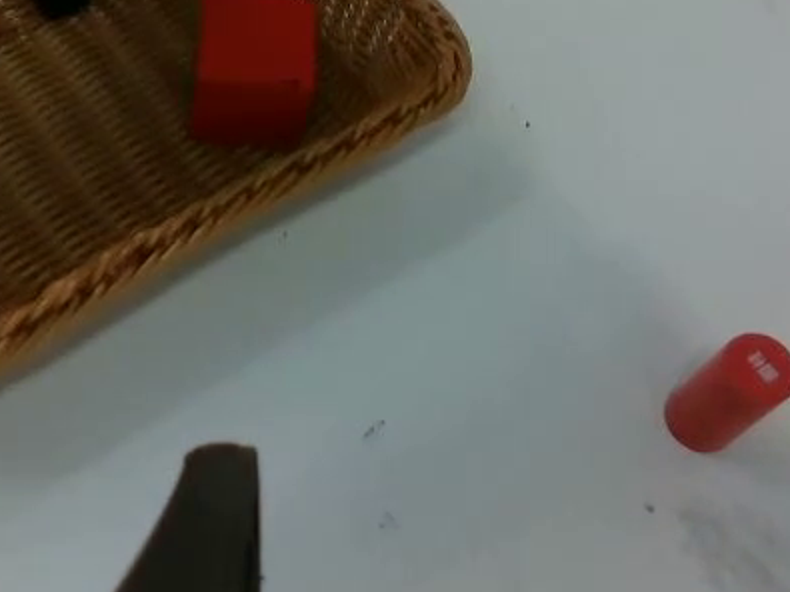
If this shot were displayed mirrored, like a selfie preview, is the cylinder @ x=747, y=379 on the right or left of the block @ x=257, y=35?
left

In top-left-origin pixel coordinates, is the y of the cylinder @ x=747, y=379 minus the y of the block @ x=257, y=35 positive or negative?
positive

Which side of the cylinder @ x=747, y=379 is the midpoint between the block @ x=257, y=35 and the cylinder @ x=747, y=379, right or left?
left

